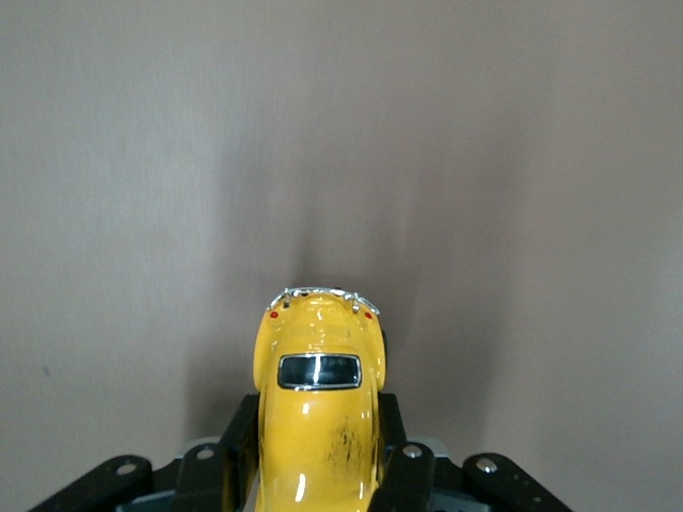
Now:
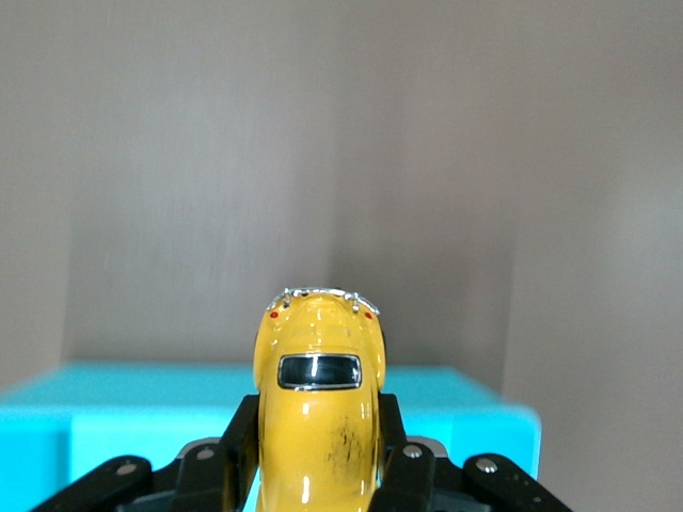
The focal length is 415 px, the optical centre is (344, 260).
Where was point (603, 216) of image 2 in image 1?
[654, 326]
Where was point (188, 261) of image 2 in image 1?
out of view
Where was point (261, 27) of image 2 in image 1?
out of view
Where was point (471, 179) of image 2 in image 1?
[420, 257]
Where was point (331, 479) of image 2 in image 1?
moved
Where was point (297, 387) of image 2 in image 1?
moved
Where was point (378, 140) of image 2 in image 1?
[241, 178]
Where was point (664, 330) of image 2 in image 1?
out of view
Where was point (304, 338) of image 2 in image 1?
moved
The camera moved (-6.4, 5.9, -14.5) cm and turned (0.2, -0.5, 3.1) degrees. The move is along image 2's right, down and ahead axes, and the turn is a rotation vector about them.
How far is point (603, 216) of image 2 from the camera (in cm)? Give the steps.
Same point in image 1: (654, 326)
Lens distortion: small
Corrected for the turn = (654, 326) rotated by (-0.2, 0.5, -3.1) degrees = (663, 311)
Disparity in y = 311 - 216 = 95 px
Pixels from centre = 311 - 260 = 51 px
Depth = (focal length * move down - pixels from centre * move ahead) / disparity = (415 * 5.9 - 51 * (-14.5)) / 95 = (2448.5 - (-739.5)) / 95 = 3188 / 95 = 33.6 cm
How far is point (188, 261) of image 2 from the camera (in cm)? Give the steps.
Same point in image 1: out of view, so can't triangulate
Estimated depth ~ 29.0 cm
